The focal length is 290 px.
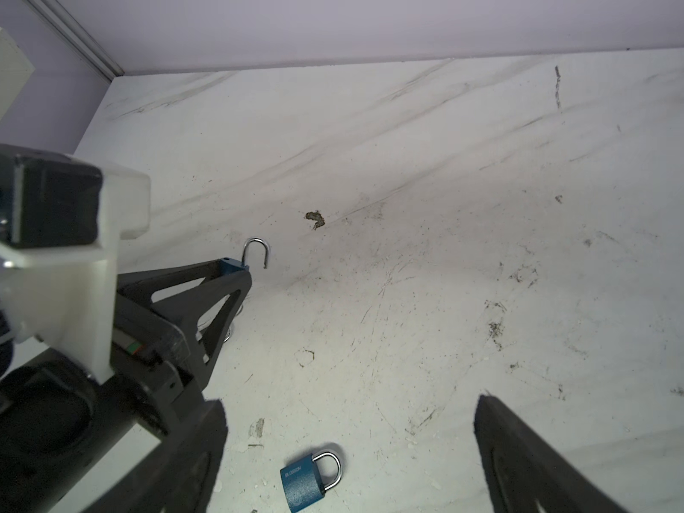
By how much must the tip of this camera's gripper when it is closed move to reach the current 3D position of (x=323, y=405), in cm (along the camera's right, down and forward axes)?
(-2.0, 10.6, 22.7)

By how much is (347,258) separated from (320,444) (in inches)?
7.74

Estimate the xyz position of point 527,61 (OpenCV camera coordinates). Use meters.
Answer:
(0.270, -0.265, 0.405)

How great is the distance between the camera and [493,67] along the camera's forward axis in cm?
41.5

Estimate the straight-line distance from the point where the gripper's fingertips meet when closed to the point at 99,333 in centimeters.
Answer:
11.3

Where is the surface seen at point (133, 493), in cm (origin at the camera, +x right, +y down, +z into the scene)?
(-4.3, 4.6, 6.2)

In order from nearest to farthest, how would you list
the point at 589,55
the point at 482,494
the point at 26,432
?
the point at 26,432 → the point at 482,494 → the point at 589,55

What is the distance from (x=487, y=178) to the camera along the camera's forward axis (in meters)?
0.36

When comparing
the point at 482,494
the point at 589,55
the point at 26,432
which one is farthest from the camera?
the point at 589,55

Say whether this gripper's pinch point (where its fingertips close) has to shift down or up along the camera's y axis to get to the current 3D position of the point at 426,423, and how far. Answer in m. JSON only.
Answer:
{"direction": "down", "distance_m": 0.111}

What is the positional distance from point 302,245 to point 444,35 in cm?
37.0

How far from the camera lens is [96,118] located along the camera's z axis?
1.917 ft

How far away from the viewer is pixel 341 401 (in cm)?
32.0

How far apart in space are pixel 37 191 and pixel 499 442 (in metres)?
0.17

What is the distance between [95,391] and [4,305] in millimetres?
52

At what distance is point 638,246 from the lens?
0.996 feet

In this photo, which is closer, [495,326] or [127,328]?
[127,328]

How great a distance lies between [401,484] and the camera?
0.28 m

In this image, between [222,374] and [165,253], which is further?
[165,253]

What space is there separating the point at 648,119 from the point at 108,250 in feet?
1.79

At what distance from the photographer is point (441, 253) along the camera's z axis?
1.137ft

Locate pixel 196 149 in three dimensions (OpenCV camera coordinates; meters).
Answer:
(-0.248, -0.172, 0.494)

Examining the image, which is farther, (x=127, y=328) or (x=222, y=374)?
(x=222, y=374)

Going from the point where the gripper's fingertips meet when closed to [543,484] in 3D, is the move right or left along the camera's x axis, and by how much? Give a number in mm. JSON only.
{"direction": "right", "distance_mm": 44}

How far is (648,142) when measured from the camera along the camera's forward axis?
1.096 feet

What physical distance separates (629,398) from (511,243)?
0.553ft

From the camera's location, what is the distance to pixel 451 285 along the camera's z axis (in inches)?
13.10
